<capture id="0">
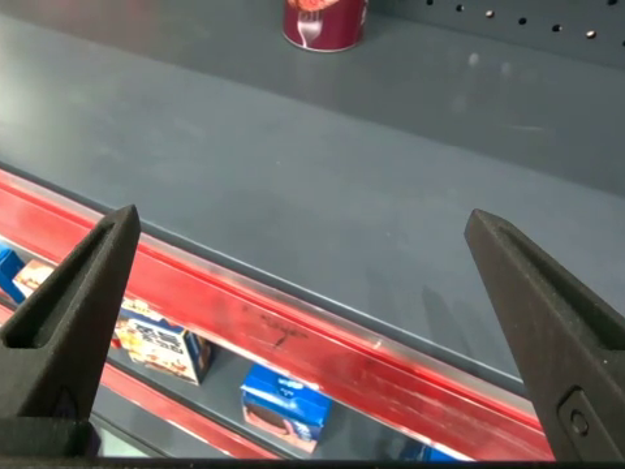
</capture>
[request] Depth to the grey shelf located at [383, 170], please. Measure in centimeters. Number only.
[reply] 26.3
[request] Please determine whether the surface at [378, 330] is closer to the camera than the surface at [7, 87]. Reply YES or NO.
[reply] YES
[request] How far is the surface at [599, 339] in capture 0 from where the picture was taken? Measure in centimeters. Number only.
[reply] 8.7
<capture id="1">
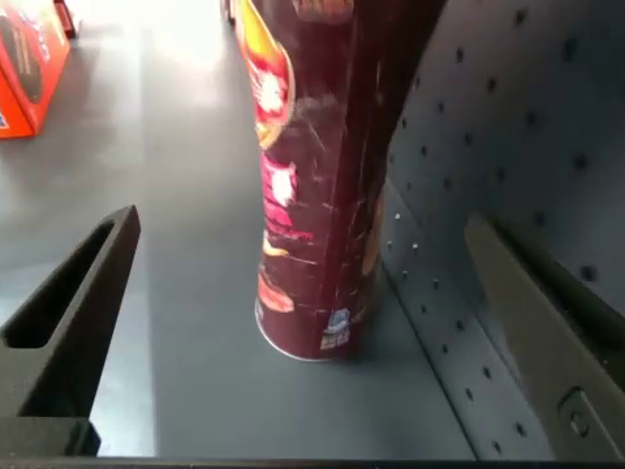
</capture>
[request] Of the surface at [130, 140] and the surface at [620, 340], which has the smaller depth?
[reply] surface at [620, 340]
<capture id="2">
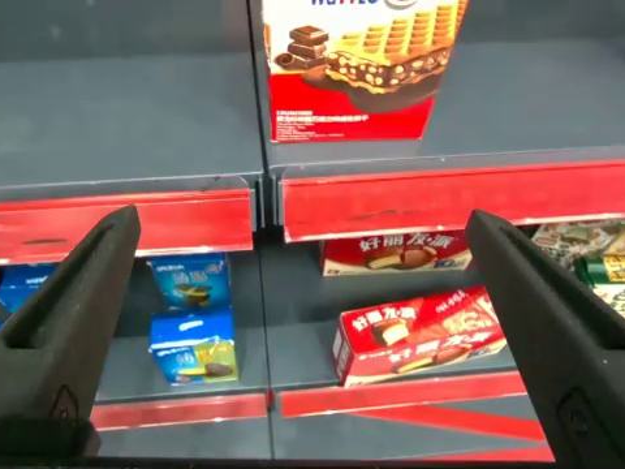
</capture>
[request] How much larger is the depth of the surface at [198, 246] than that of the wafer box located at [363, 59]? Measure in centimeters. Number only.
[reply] 3.9
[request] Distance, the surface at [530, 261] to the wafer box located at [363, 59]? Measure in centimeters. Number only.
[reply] 15.1
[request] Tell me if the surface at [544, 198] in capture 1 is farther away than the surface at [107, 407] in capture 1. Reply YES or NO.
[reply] NO
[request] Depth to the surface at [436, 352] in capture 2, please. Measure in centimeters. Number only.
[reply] 54.7
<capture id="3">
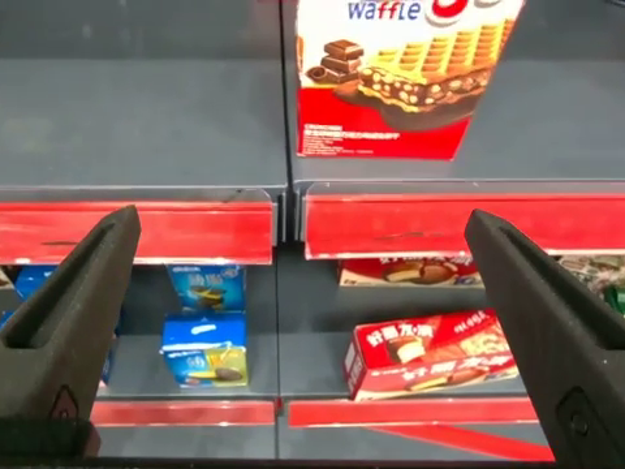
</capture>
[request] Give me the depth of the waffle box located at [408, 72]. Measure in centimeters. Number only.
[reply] 20.9
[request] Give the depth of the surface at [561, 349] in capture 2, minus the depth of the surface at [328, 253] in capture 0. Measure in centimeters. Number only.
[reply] -13.8
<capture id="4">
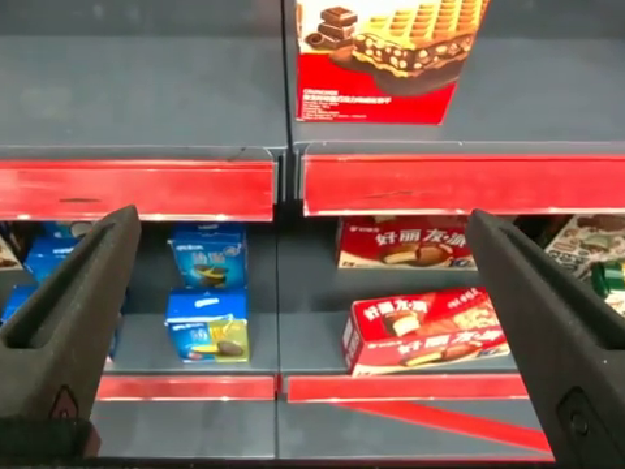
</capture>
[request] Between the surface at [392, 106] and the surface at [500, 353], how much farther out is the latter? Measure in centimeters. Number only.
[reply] 34.0
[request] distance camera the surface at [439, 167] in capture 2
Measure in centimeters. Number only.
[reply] 26.2
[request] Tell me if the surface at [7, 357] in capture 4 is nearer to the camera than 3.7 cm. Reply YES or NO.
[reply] NO
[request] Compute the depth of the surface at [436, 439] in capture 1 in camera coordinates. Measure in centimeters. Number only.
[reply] 24.0
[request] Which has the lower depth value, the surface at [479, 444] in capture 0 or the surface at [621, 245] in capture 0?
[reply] surface at [479, 444] in capture 0
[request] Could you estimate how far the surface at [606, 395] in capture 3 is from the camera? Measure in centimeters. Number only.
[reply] 7.6
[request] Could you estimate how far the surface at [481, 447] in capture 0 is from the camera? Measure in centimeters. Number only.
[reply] 20.6
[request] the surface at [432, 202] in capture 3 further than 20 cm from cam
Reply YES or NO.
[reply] YES
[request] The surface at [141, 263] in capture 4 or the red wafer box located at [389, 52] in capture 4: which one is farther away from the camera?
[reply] surface at [141, 263] in capture 4
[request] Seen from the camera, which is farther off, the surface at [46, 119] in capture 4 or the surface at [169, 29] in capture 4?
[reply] surface at [169, 29] in capture 4
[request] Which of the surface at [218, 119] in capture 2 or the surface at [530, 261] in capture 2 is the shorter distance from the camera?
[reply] surface at [530, 261] in capture 2
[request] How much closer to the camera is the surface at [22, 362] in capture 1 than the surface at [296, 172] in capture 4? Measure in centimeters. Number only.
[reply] 20.4
